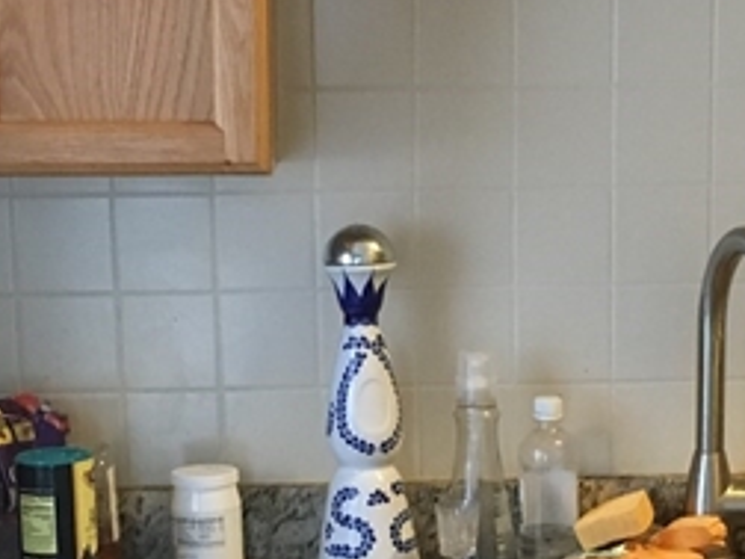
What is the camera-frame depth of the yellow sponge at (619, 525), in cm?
194.9
